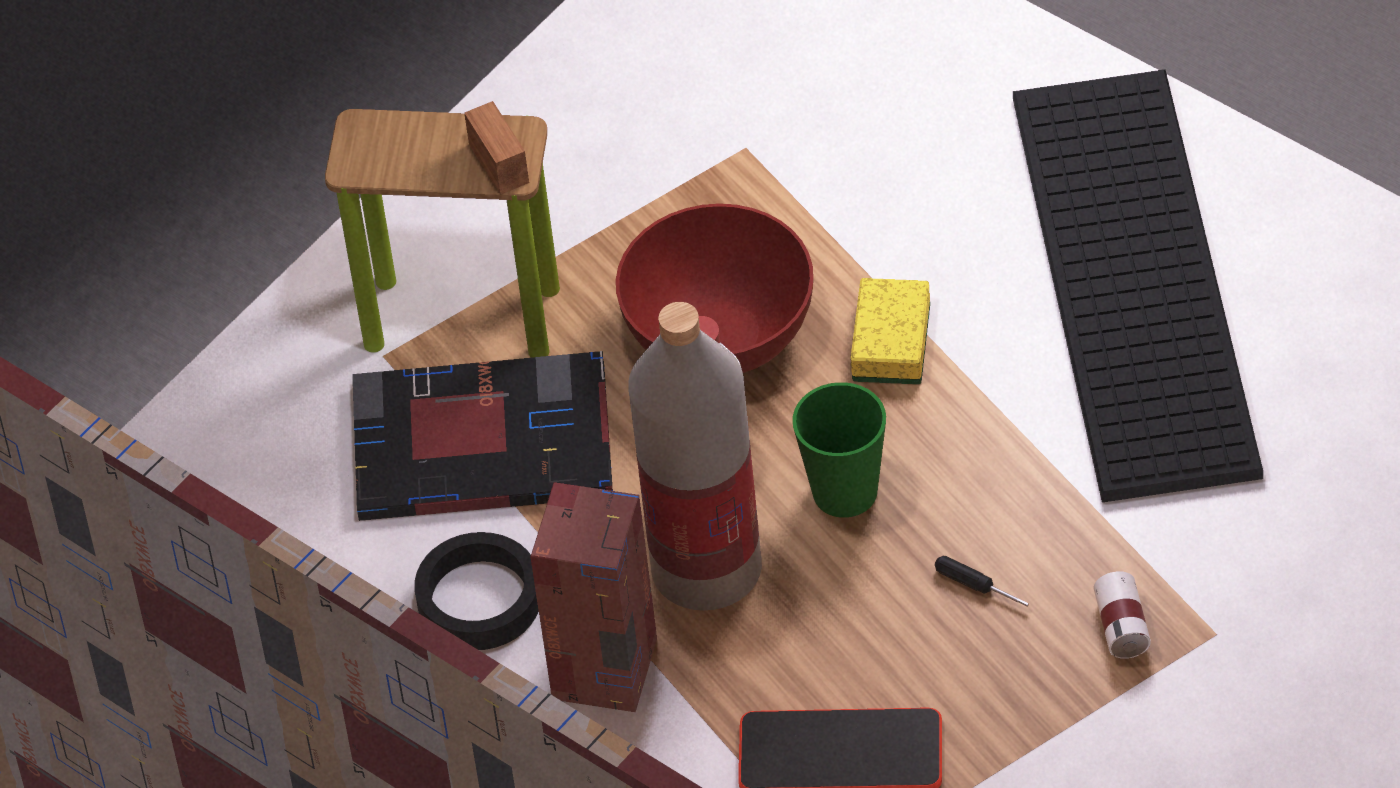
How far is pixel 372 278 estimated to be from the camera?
4760 mm

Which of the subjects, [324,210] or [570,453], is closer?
[570,453]

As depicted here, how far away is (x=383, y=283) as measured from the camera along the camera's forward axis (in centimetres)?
485.9

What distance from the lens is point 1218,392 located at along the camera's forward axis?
471.7cm

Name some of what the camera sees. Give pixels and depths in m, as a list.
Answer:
- book [479, 434]: 4.745 m
- bowl [720, 278]: 4.832 m

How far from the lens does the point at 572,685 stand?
14.996ft

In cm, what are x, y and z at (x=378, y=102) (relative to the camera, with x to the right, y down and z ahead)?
(-32.1, -29.1, 588.2)

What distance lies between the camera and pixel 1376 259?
189.52 inches

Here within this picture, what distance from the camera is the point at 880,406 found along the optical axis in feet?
15.201

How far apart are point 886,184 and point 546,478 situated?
16.28 inches

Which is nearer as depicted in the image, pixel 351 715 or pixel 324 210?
pixel 351 715

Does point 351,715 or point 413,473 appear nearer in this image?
point 351,715

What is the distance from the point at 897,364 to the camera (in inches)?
186.85

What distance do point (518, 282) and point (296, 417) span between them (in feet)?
0.714

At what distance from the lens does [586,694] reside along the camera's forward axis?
457.6 centimetres

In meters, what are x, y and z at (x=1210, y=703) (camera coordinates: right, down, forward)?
(0.394, 0.239, 4.549)

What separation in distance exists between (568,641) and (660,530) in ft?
0.395

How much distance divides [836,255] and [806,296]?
0.126m
